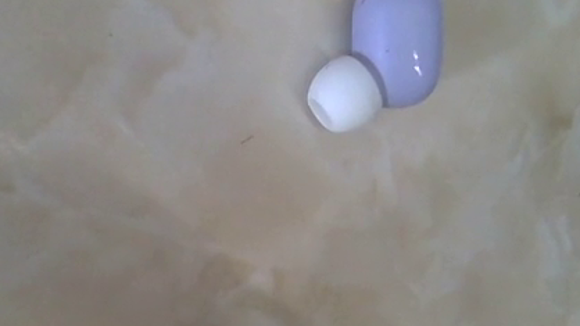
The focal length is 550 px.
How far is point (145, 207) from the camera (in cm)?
8.5
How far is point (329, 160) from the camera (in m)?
0.10
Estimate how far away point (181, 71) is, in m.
0.08
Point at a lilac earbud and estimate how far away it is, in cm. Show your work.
Pixel: (390, 68)
Opposite edges: (352, 39), (436, 83)
Size in the image = √((436 − 352)² + (83 − 39)²) = 95 px
Physical size ≈ 1.6 cm
Depth = focal length × physical size ÷ size in the image = 550 × 1.6 ÷ 95 = 9.3 cm
